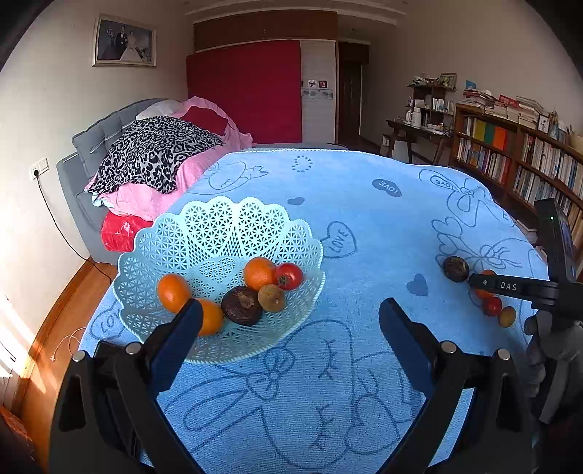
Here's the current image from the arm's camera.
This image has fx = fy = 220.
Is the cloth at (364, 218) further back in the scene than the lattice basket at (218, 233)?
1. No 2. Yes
2
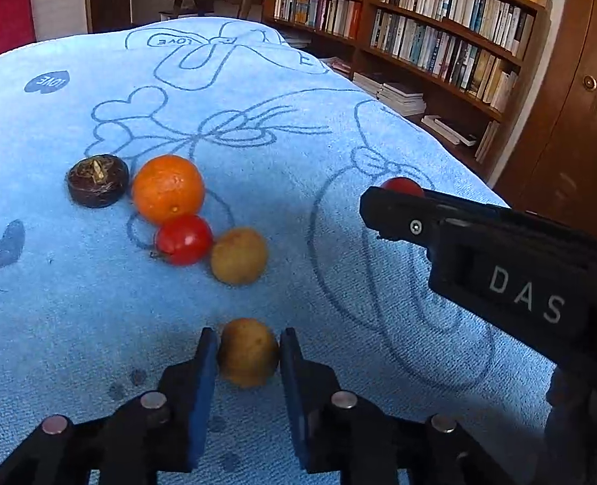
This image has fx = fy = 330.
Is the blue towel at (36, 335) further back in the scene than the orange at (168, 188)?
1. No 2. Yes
1
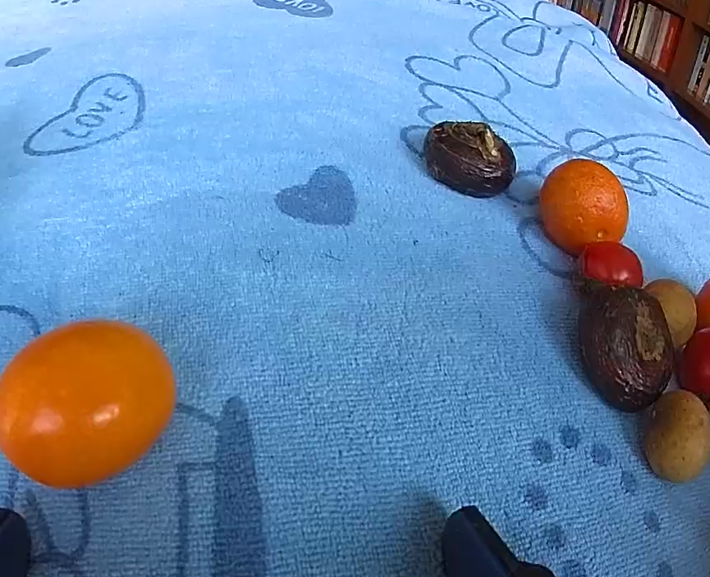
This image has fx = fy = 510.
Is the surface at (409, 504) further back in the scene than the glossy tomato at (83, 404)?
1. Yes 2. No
1
